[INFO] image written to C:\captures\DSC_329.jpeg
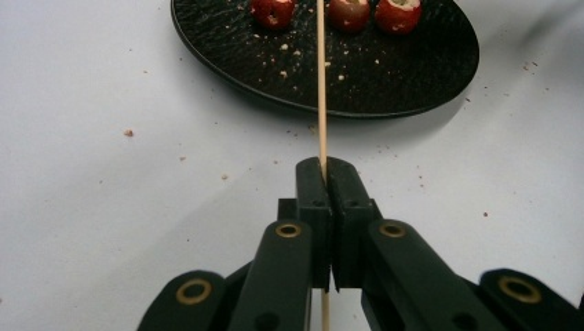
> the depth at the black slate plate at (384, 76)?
About 0.186 meters
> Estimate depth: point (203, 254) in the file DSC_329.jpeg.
About 0.125 meters
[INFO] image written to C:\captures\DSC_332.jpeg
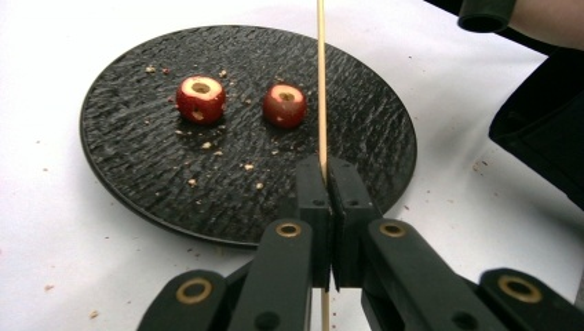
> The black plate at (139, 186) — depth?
About 0.142 meters
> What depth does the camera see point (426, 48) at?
About 0.346 meters
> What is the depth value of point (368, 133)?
About 0.207 meters
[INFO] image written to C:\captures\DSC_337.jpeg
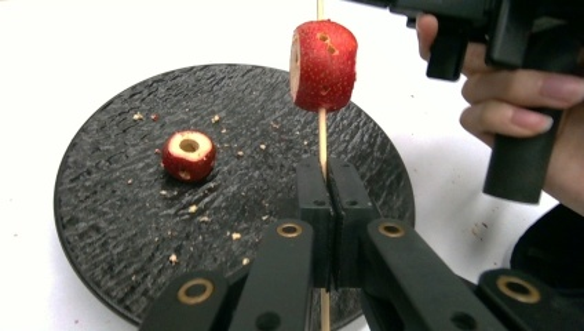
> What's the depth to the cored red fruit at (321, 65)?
About 0.082 meters
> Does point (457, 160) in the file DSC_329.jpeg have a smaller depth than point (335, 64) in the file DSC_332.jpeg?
Yep
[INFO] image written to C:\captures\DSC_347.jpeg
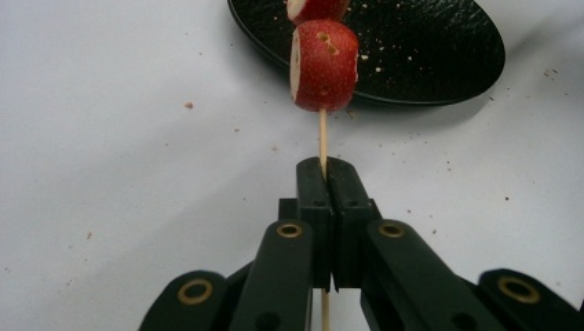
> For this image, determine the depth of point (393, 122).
About 0.189 meters
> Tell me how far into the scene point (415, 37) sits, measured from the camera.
About 0.231 meters
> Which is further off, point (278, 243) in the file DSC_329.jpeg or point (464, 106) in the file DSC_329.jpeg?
Point (464, 106) in the file DSC_329.jpeg
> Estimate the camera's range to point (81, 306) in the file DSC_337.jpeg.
About 0.138 meters
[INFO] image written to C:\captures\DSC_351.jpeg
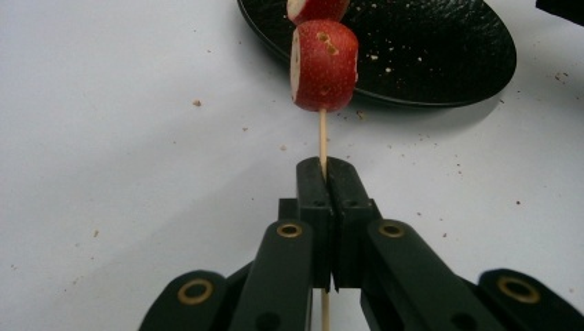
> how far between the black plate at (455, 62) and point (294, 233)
About 0.203 meters
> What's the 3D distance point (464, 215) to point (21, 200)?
About 0.208 meters
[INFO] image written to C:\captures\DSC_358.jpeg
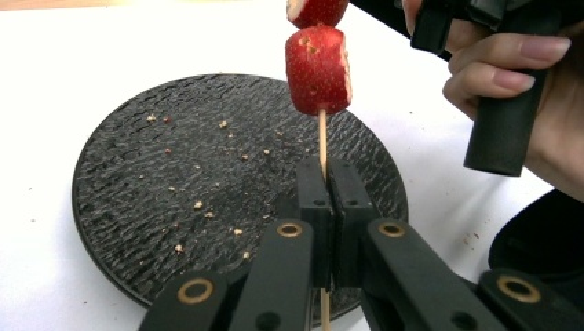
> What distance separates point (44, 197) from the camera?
About 0.173 meters
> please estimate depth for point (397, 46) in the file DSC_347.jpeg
About 0.221 meters
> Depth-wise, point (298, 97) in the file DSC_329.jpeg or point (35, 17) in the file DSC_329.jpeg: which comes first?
Point (298, 97) in the file DSC_329.jpeg
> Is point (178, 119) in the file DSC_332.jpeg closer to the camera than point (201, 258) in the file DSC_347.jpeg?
Nope
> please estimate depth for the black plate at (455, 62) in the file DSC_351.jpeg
About 0.212 meters
